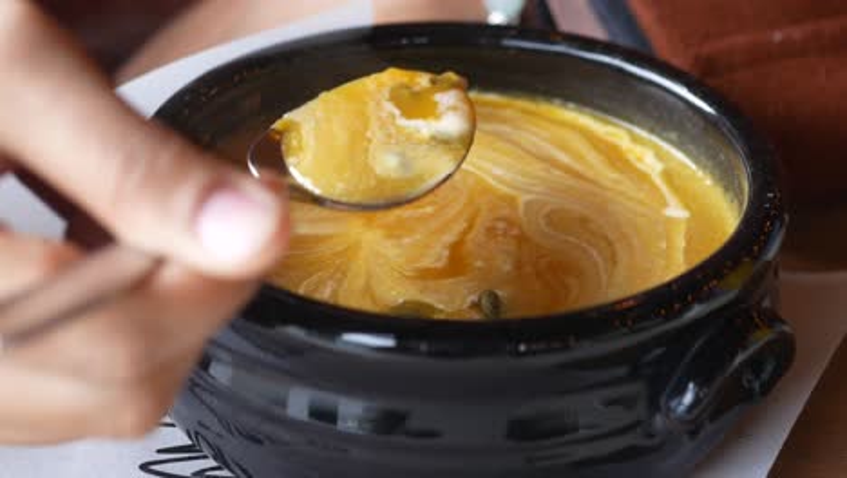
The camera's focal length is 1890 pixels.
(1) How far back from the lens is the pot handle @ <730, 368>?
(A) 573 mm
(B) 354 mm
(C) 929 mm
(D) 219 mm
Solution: (B)
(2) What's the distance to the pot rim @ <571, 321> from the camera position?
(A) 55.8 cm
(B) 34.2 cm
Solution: (B)
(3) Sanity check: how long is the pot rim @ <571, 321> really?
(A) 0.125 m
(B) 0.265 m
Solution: (A)
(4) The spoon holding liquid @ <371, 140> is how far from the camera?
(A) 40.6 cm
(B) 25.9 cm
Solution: (A)
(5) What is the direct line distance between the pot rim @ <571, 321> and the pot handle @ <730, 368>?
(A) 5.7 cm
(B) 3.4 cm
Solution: (B)
